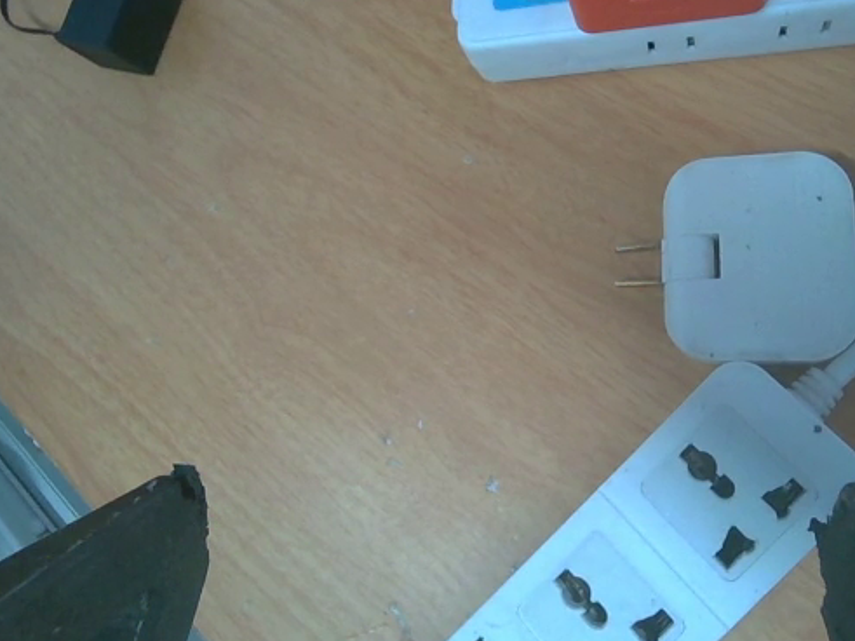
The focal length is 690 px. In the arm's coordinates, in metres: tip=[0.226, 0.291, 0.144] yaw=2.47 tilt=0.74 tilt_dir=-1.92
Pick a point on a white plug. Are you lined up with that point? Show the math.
White plug: at (760, 246)
Spot straight below the gripper: (618, 483)
Offset right in the image ≈ 0.043 m
Offset up in the image ≈ 0.069 m
Image right, in the arm's axes = (cos(yaw), sin(yaw)) = (cos(2.47), sin(2.47)) = (-0.783, 0.622)
Image up, in the arm's axes = (-sin(yaw), cos(yaw)) = (-0.622, -0.783)
Move = offset right × image right + offset up × image up = 0.043 × (-0.783, 0.622) + 0.069 × (-0.622, -0.783) = (-0.077, -0.027) m
New position = tip + move = (0.226, 0.291) + (-0.077, -0.027) = (0.149, 0.264) m
Length of the move = √((-0.077)² + (-0.027)²) = 0.082 m
Lined up (within 0.02 m)? 0.082 ≥ 0.02, so no
